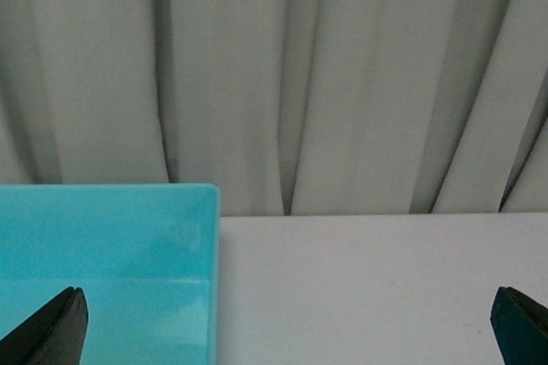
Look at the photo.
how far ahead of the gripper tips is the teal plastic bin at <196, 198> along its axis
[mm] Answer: 290
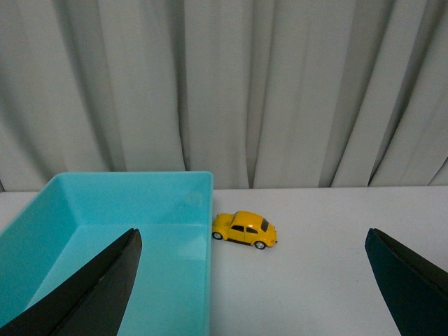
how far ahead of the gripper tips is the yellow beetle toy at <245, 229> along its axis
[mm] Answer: 248
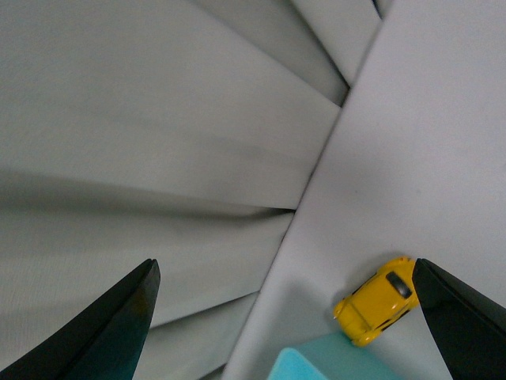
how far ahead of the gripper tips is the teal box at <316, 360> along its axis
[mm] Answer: 88
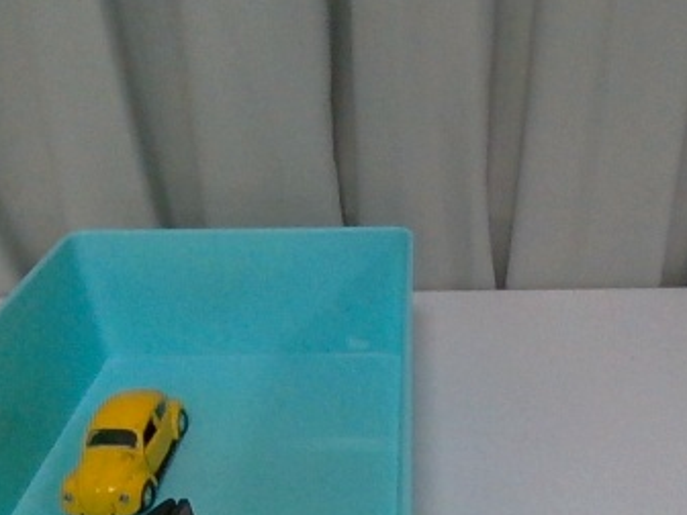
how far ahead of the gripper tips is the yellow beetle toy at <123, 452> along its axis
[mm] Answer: 275
